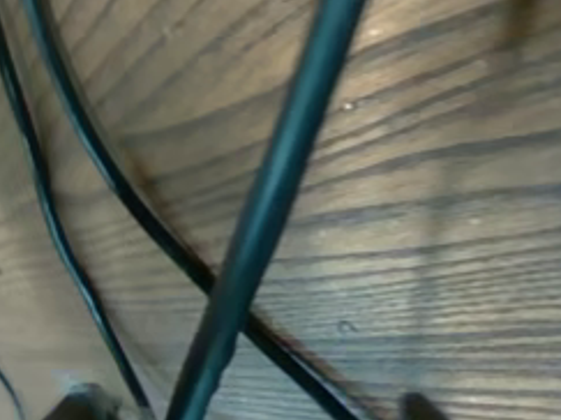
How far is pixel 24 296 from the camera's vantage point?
1.118ft

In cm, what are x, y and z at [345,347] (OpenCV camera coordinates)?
(1.6, 3.4, 19.1)

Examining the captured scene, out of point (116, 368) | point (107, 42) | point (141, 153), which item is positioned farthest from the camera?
point (116, 368)

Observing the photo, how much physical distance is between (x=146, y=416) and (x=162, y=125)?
0.179 meters

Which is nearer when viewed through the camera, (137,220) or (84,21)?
(84,21)

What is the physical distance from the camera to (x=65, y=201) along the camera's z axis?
0.249 meters

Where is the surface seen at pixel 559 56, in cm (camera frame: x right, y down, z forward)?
(4.0, -2.2, 10.7)

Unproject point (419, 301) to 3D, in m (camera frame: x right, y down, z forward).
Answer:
(0.029, 0.019, 0.162)

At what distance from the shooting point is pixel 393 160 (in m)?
0.141

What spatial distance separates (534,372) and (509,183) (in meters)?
0.046

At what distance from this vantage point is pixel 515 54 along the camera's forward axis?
0.364 feet

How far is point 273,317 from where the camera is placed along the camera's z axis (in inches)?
8.10

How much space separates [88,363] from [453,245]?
0.766 feet

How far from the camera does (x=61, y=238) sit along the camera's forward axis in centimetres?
26.4

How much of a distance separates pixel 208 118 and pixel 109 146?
0.048m

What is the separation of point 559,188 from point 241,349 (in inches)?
5.17

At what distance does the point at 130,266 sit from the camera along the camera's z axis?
24.6 cm

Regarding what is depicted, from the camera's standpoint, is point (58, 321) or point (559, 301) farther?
point (58, 321)

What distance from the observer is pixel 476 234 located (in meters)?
0.139

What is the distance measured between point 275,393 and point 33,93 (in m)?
0.115

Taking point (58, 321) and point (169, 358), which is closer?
point (169, 358)

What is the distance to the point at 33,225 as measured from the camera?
27.9 cm

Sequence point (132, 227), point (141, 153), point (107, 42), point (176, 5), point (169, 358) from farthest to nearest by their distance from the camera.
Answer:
point (169, 358) → point (132, 227) → point (141, 153) → point (107, 42) → point (176, 5)
